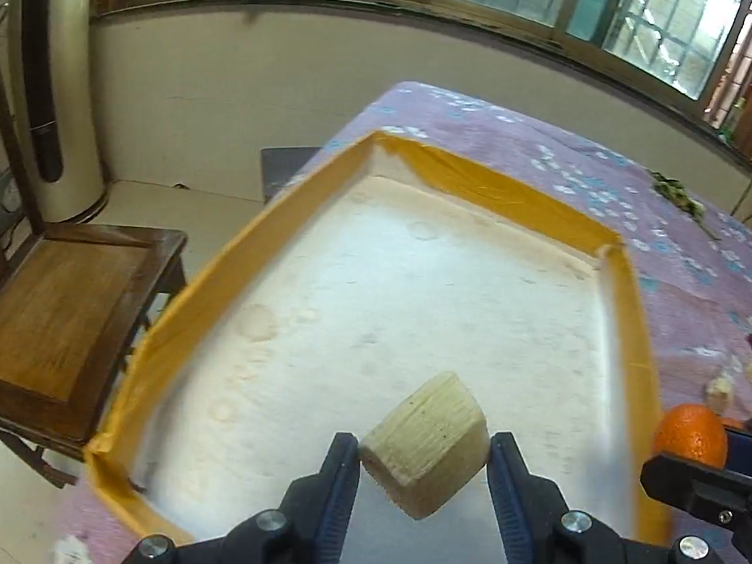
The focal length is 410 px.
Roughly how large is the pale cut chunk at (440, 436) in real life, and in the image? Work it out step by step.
Physical span ≈ 3.4 cm
Opposite edges: (383, 487), (478, 405)
Apparent span = √((478 - 383)² + (487 - 405)²) = 125 px
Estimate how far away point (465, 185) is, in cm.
31.6
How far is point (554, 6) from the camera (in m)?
0.962
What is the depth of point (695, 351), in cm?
29.3
